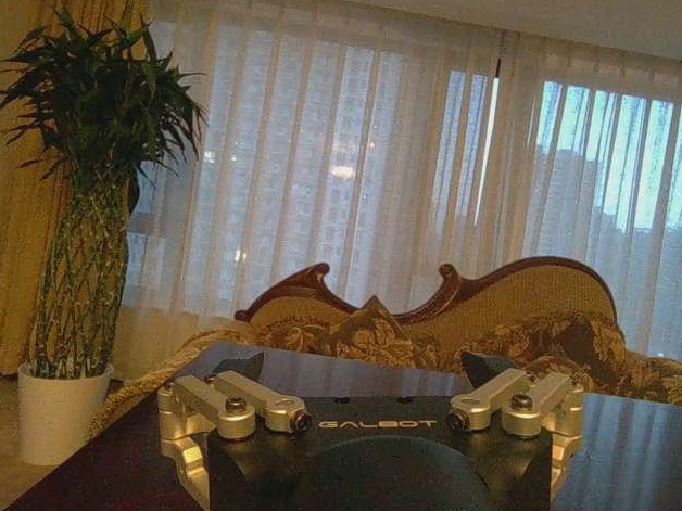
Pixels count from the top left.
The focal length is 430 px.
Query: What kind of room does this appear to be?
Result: It looks like a living room in a home.
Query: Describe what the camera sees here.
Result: A robot gripper with two metal-jointed fingers reaches over a dark, glossy surface, with an ornate sofa with carved wood trim and patterned cushions behind it. A tall plant with woven stems stands in a white pot on the left. Sheer curtains cover large windows, and tall buildings show through them.
Query: Pick the nearer of the tall potted plant at column 91, row 212 and the spot at column 618, row 114.
Result: The tall potted plant at column 91, row 212
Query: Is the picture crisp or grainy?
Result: It is rather grainy and soft, with a warm tint indoors and bluish light from the windows.
